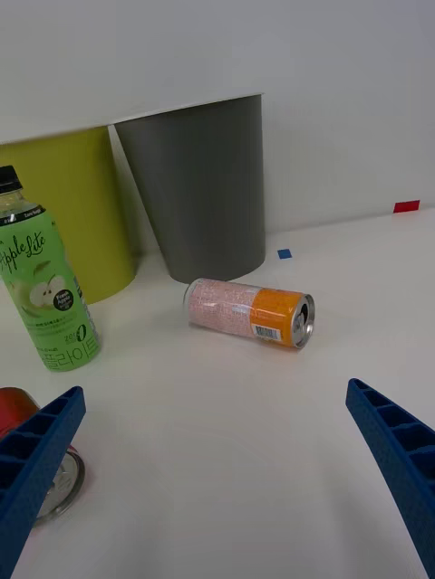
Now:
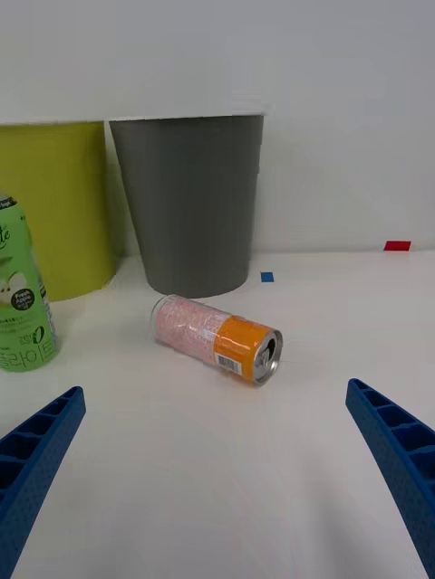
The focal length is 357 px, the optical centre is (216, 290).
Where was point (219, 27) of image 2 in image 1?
[205, 17]
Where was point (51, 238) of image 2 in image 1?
[74, 244]
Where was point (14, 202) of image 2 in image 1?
[44, 209]
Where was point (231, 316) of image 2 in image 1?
[262, 288]
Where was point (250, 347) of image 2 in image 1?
[285, 314]
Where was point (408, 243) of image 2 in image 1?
[417, 202]
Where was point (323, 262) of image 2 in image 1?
[336, 232]
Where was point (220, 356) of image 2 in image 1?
[258, 327]
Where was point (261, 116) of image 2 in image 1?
[258, 95]
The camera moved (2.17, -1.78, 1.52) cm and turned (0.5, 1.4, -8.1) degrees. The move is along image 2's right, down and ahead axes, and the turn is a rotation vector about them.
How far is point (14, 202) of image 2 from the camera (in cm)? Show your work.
Same point in image 1: (44, 209)
Lens distortion: small
Without the rotation = (44, 209) rotated by (-0.5, -1.4, 8.1) degrees = (47, 187)
Parallax in x = 47 - 14 = 33 px
Pixels from centre = 47 - 216 = -169 px
Depth = (focal length * move right - pixels from centre * move ahead) / parallax = (357 * 2.17 - (-169) * 1.52) / 33 = (774.69 - (-256.88)) / 33 = 1031.57 / 33 = 31.3 cm
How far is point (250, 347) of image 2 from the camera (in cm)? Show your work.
Same point in image 1: (285, 314)
Lens distortion: small
Without the rotation = (285, 314) rotated by (-0.5, -1.4, 8.1) degrees = (272, 326)
Parallax in x = 272 - 250 = 22 px
Pixels from centre = 272 - 216 = 56 px
Depth = (focal length * move right - pixels from centre * move ahead) / parallax = (357 * 2.17 - 56 * 1.52) / 22 = (774.69 - 85.12) / 22 = 689.57 / 22 = 31.3 cm
